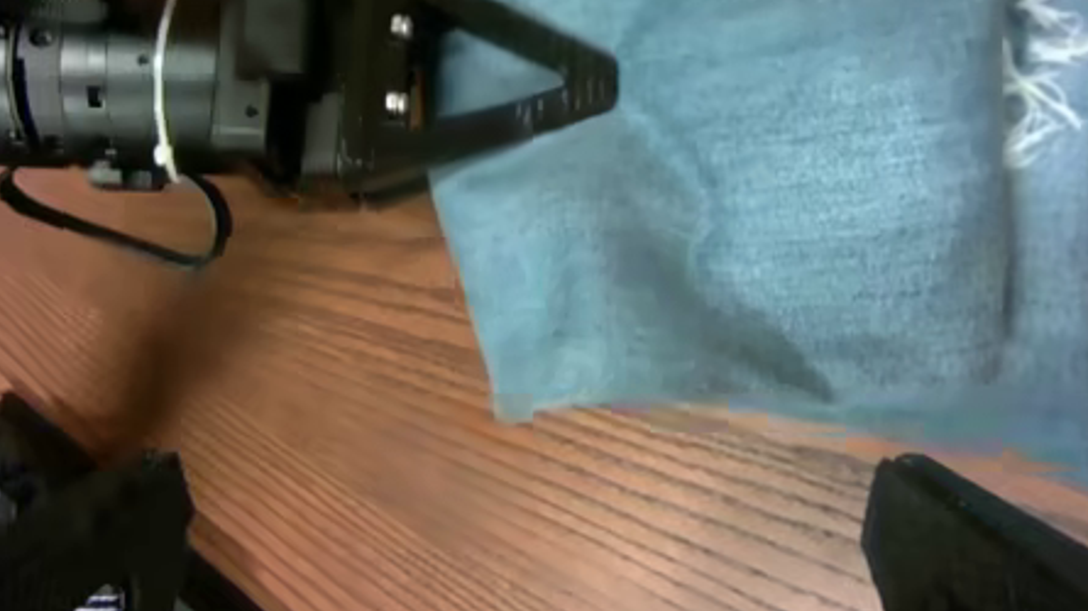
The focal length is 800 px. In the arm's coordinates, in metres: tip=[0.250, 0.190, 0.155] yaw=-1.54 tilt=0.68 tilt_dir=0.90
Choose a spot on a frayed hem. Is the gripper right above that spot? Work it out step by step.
Frayed hem: pixel (1035, 40)
Where the gripper would land: (806, 327)
Offset right in the image ≈ 0.053 m
Offset up in the image ≈ 0.078 m
Image right, in the arm's axes = (cos(yaw), sin(yaw)) = (cos(-1.54), sin(-1.54)) = (0.031, -1.000)
Image up, in the arm's axes = (-sin(yaw), cos(yaw)) = (1.000, 0.031)
Move = offset right × image right + offset up × image up = 0.053 × (0.031, -1.000) + 0.078 × (1.000, 0.031) = (0.080, -0.051) m
New position = tip + move = (0.250, 0.190) + (0.080, -0.051) = (0.330, 0.139) m
Distance to move = √(0.080² + (-0.051)²) = 0.095 m
Lined up (within 0.02 m)? 0.095 ≥ 0.02, so no
